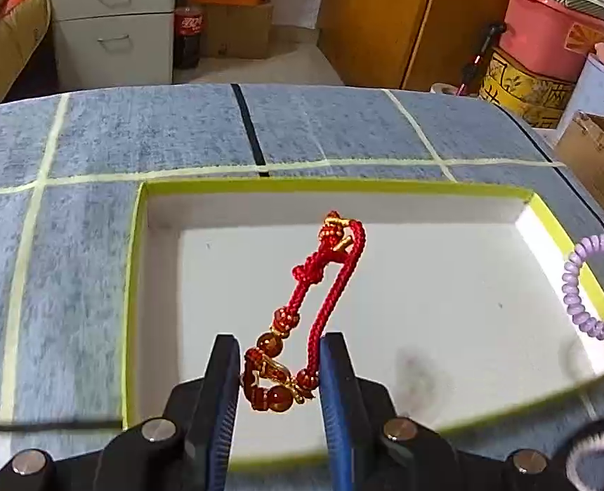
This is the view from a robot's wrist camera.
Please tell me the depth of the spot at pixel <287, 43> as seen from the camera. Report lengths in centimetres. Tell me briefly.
It's 173.3cm away.
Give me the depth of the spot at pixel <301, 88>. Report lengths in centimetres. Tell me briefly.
It's roughly 38.9cm from the lens.
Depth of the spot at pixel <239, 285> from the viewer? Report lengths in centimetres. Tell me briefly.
Estimated at 22.8cm.
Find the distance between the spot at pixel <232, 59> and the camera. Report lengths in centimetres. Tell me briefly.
The spot at pixel <232, 59> sits about 153.9cm away.
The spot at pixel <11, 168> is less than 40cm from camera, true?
Yes
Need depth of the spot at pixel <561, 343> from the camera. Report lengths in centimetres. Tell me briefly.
Estimated at 24.1cm.
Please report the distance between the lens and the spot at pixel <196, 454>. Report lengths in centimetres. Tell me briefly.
Roughly 7.1cm.
